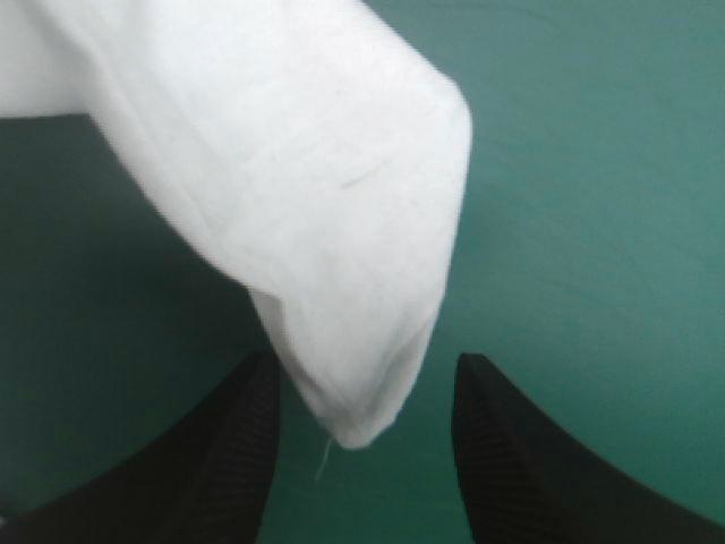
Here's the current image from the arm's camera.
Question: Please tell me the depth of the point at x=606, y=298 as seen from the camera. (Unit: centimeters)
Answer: It's 16 cm away.

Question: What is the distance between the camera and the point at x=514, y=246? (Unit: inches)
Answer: The camera is 6 in from the point at x=514, y=246.

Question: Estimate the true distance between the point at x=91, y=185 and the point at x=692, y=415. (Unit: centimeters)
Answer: Best guess: 18 cm.

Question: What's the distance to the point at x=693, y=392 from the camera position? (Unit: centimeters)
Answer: Depth: 17 cm.

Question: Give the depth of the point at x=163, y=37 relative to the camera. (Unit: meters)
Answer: Its depth is about 0.11 m.

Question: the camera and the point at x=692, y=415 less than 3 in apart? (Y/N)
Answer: N

